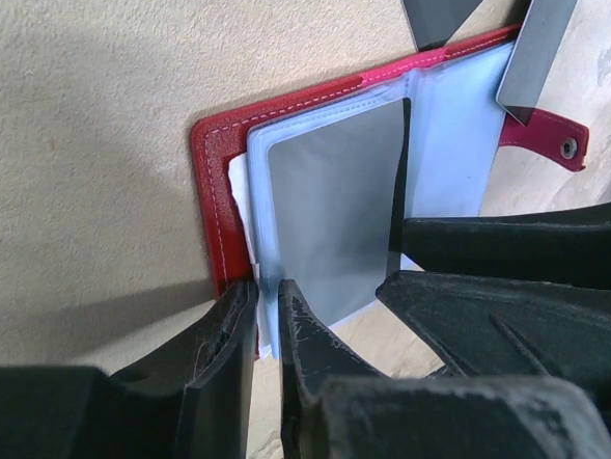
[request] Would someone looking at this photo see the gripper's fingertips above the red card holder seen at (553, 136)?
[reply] no
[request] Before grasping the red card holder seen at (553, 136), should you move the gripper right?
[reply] yes
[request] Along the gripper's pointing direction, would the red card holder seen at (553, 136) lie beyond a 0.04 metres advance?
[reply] yes
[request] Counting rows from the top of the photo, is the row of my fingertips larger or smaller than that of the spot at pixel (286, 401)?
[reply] smaller
